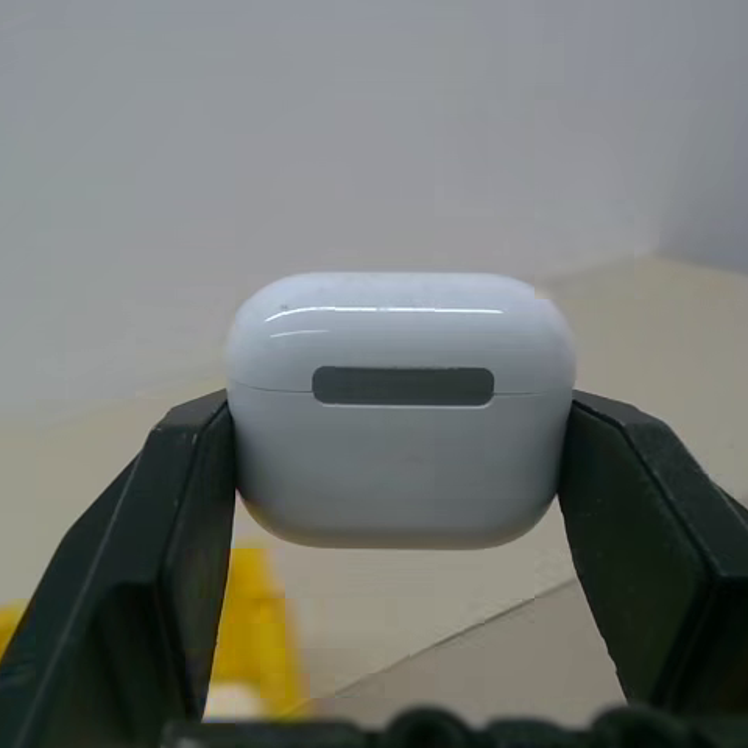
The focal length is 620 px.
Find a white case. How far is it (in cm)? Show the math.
Location: (399, 401)
Edges: (232, 408), (568, 412)
Size in pixels = √((568 - 232)² + (412 - 408)²) = 336 px
Real size ≈ 4.8 cm
Depth = focal length × real size / size in pixels = 620 × 4.8 / 336 = 8.9 cm
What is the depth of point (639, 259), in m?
0.839
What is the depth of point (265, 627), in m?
0.241
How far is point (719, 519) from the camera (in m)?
0.064
